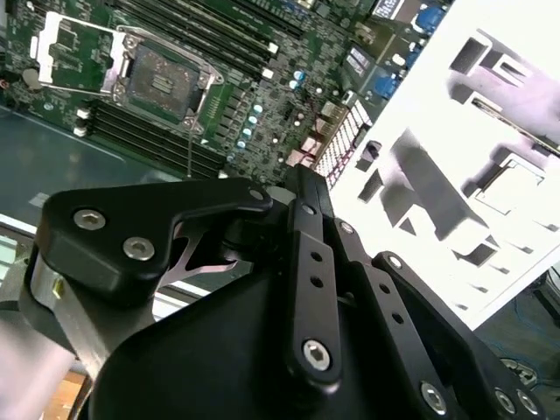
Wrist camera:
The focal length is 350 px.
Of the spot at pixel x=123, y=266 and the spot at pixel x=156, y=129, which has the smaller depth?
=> the spot at pixel x=123, y=266
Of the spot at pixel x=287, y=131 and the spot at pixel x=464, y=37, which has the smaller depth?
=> the spot at pixel x=464, y=37
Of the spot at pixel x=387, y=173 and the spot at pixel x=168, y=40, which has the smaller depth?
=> the spot at pixel x=168, y=40
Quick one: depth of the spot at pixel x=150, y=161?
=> about 373 mm
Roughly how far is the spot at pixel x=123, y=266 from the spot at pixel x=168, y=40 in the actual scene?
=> about 300 mm
